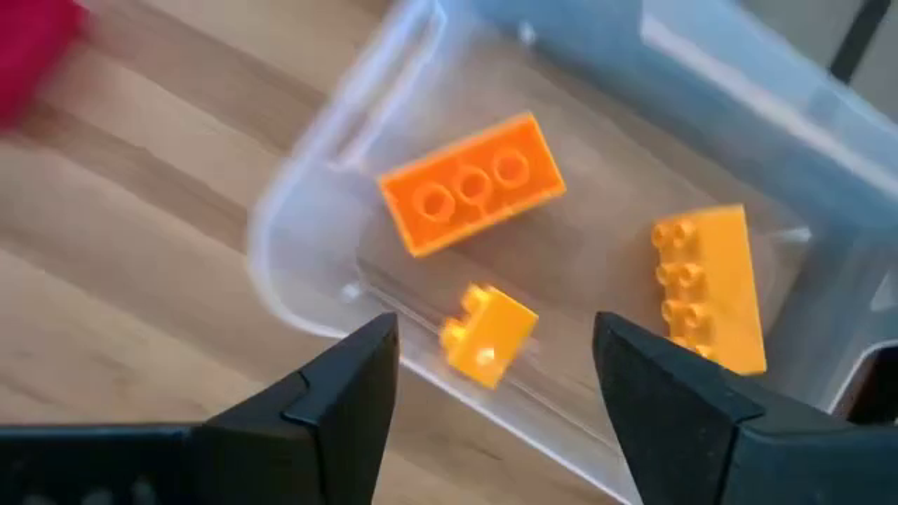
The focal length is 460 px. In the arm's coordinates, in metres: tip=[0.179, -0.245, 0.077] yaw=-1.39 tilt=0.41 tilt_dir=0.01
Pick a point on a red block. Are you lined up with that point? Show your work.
Red block: pixel (38, 21)
Where the gripper would land: (474, 312)
Error right in the picture ≈ -0.165 m
Error up in the picture ≈ 0.109 m
Picture right, in the arm's axes = (cos(yaw), sin(yaw)) = (cos(-1.39), sin(-1.39)) = (0.180, -0.984)
Picture up, in the arm's axes = (-sin(yaw), cos(yaw)) = (0.984, 0.180)
Move = error right × picture right + error up × picture up = -0.165 × (0.180, -0.984) + 0.109 × (0.984, 0.180) = (0.078, 0.182) m
Goal = tip + move = (0.179, -0.245) + (0.078, 0.182) = (0.257, -0.063) m
Distance to move = √(0.078² + 0.182²) = 0.198 m
Lined up (within 0.02 m)? 0.198 ≥ 0.02, so no
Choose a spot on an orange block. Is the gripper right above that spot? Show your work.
Orange block: pixel (487, 177)
Where the gripper would land: (474, 312)
Error right in the picture ≈ 0.005 m
Error up in the picture ≈ 0.051 m
Picture right, in the arm's axes = (cos(yaw), sin(yaw)) = (cos(-1.39), sin(-1.39)) = (0.180, -0.984)
Picture up, in the arm's axes = (-sin(yaw), cos(yaw)) = (0.984, 0.180)
Move = error right × picture right + error up × picture up = 0.005 × (0.180, -0.984) + 0.051 × (0.984, 0.180) = (0.051, 0.004) m
Goal = tip + move = (0.179, -0.245) + (0.051, 0.004) = (0.230, -0.241) m
Distance to move = √(0.051² + 0.004²) = 0.051 m
Lined up (within 0.02 m)? 0.051 ≥ 0.02, so no
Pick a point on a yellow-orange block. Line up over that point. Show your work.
Yellow-orange block: pixel (699, 239)
Where the gripper would land: (474, 312)
Error right in the picture ≈ 0.086 m
Error up in the picture ≈ 0.028 m
Picture right, in the arm's axes = (cos(yaw), sin(yaw)) = (cos(-1.39), sin(-1.39)) = (0.180, -0.984)
Picture up, in the arm's axes = (-sin(yaw), cos(yaw)) = (0.984, 0.180)
Move = error right × picture right + error up × picture up = 0.086 × (0.180, -0.984) + 0.028 × (0.984, 0.180) = (0.043, -0.080) m
Goal = tip + move = (0.179, -0.245) + (0.043, -0.080) = (0.222, -0.325) m
Distance to move = √(0.043² + (-0.080)²) = 0.091 m
Lined up before the move (within 0.02 m)? 0.091 ≥ 0.02, so no
